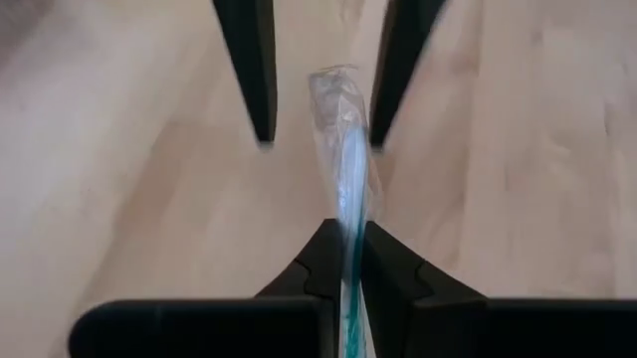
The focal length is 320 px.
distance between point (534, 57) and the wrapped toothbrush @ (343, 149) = 21.4 centimetres.
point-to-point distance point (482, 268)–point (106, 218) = 20.8 centimetres.
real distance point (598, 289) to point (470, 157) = 10.2 centimetres.
